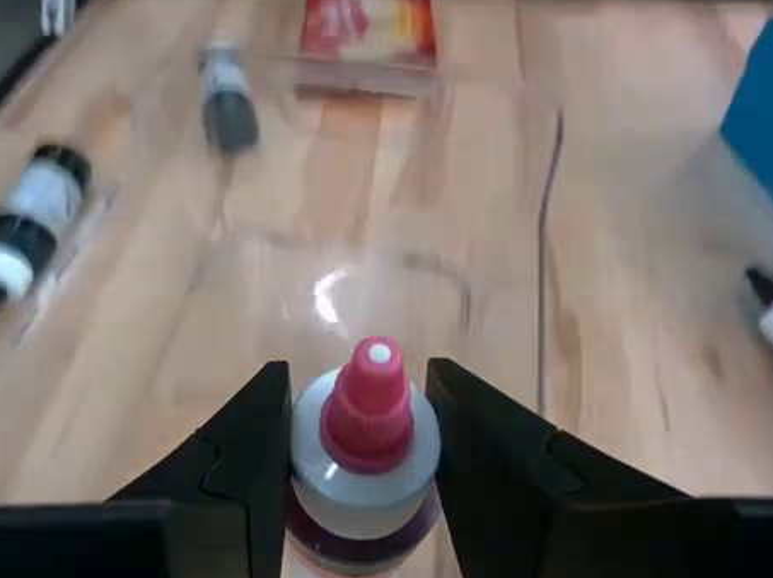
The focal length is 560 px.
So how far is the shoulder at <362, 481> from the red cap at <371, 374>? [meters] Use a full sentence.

A straight line from the shoulder at <362, 481> to the red cap at <371, 374> would be 0.019 m long.

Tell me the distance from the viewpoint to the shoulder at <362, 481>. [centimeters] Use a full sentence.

Seen from the camera, the shoulder at <362, 481> lies at a depth of 8.4 cm.

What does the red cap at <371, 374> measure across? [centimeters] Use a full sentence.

The real width of the red cap at <371, 374> is roughly 1.3 cm.

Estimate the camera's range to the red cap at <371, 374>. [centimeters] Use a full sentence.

The camera is separated from the red cap at <371, 374> by 7.6 cm.

